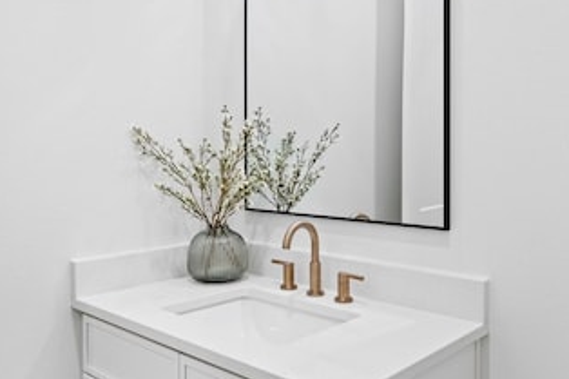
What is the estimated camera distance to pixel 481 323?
4.53 ft

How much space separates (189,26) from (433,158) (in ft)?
2.91

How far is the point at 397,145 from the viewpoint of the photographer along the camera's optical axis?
155 centimetres

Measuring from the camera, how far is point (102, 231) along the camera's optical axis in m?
1.71

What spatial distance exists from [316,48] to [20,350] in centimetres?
113

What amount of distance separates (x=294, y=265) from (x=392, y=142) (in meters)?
0.47

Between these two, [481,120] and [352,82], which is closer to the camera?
[481,120]

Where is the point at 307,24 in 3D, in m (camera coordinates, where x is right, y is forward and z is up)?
(0.07, 1.73, 0.48)

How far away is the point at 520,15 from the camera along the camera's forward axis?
1.30 metres

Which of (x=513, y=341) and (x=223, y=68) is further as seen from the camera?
(x=223, y=68)

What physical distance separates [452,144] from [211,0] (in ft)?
3.08

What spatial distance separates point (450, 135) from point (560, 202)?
30 centimetres

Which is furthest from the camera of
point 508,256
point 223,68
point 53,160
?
point 223,68

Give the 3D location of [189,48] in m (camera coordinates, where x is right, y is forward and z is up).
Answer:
(-0.30, 1.87, 0.44)

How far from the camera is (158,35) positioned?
179cm

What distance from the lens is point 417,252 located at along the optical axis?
152cm

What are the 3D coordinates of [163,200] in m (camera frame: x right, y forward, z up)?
(-0.37, 1.85, -0.03)

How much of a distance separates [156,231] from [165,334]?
0.53 metres

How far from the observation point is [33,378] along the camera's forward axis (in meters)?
1.61

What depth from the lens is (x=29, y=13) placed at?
5.03ft

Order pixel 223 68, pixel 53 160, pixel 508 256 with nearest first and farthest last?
pixel 508 256 < pixel 53 160 < pixel 223 68

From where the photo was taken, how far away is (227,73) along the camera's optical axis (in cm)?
197
